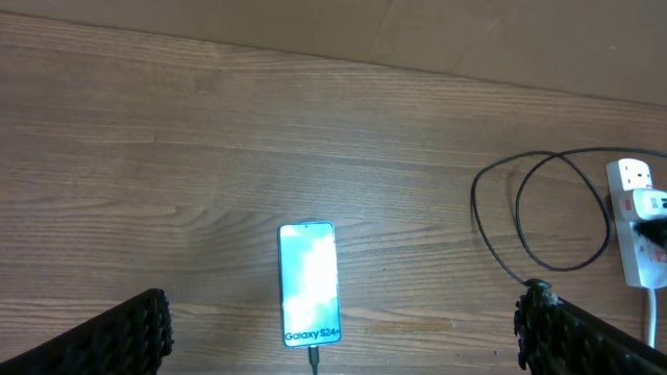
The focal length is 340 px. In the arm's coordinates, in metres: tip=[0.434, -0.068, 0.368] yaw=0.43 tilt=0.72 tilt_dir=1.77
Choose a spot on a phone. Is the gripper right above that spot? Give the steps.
Phone: at (306, 239)
Spot straight below the gripper: (278, 277)
Gap right in the image ≈ 0.035 m
Gap up in the image ≈ 0.052 m
Image right, in the arm's axes = (cos(yaw), sin(yaw)) = (cos(0.43), sin(0.43)) = (0.909, 0.417)
Image up, in the arm's axes = (-sin(yaw), cos(yaw)) = (-0.417, 0.909)
Move = gap right × image right + gap up × image up = 0.035 × (0.909, 0.417) + 0.052 × (-0.417, 0.909) = (0.010, 0.062) m
New position = tip + move = (0.434, -0.068) + (0.010, 0.062) = (0.444, -0.006) m
Distance to move = √(0.010² + 0.062²) = 0.063 m
Lined up (within 0.02 m)? 0.063 ≥ 0.02, so no
